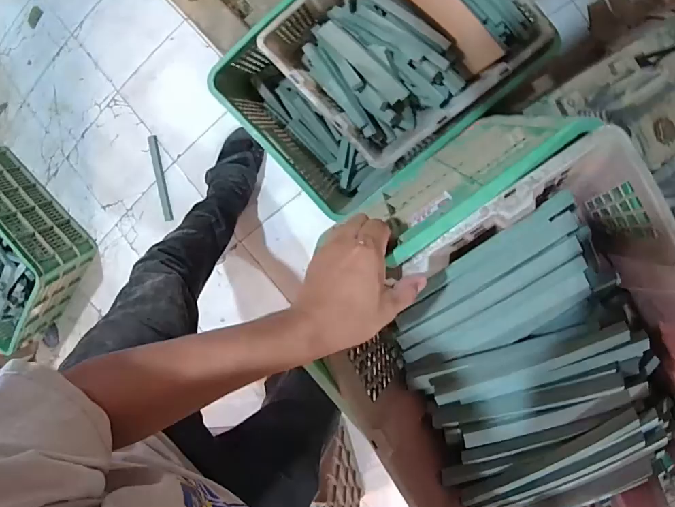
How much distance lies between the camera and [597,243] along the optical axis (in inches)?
20.13

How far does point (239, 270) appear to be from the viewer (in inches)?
46.70

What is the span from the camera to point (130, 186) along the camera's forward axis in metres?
1.132

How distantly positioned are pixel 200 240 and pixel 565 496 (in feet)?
2.686

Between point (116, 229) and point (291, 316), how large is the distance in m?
1.061

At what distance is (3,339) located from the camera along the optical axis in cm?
101.8

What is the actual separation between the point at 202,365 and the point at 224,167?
800mm

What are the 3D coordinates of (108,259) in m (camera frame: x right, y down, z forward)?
(-0.726, 0.007, 1.202)

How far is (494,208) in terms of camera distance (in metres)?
0.375

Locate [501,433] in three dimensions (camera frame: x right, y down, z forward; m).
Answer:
(0.211, 0.217, 0.463)

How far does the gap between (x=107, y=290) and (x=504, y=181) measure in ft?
4.163

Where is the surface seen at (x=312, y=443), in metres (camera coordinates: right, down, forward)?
(-0.036, 0.303, 0.625)

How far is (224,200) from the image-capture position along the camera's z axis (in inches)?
38.82

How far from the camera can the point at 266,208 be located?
1109 mm

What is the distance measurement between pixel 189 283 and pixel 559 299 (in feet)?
1.992

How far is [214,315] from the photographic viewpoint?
4.005ft

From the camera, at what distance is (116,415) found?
0.269 meters
